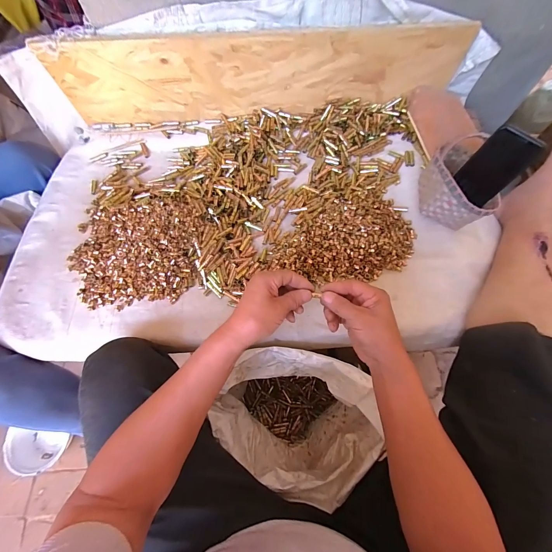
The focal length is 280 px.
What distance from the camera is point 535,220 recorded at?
0.52 m

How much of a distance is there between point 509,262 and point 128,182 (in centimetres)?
81.1

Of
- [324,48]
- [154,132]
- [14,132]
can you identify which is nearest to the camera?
[324,48]

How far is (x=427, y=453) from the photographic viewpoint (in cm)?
32.4

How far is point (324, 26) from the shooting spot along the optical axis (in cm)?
57.1

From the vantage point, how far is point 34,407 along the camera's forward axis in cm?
52.8

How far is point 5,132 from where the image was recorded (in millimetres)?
842

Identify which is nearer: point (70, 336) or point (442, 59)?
point (70, 336)

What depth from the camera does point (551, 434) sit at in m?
0.34

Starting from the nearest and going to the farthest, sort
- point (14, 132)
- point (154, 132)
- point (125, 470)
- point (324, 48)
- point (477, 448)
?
point (125, 470), point (477, 448), point (324, 48), point (154, 132), point (14, 132)

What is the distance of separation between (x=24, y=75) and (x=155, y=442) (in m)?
0.87

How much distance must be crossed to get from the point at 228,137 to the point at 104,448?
675 millimetres

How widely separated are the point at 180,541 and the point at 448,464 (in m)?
0.34

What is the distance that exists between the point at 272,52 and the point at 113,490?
2.515ft

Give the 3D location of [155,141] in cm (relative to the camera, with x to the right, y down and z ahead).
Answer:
(-31.0, -34.6, 71.6)

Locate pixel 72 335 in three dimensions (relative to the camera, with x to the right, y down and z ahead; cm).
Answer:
(-37.0, 10.7, 50.4)

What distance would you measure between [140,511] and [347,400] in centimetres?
32.6

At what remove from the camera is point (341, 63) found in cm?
61.6

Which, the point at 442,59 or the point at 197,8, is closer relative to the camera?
the point at 197,8

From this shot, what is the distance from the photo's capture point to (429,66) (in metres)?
0.63

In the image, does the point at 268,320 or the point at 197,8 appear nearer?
the point at 268,320

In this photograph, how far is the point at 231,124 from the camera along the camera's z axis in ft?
2.32

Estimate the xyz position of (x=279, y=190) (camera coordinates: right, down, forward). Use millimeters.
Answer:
(8, -197, 642)
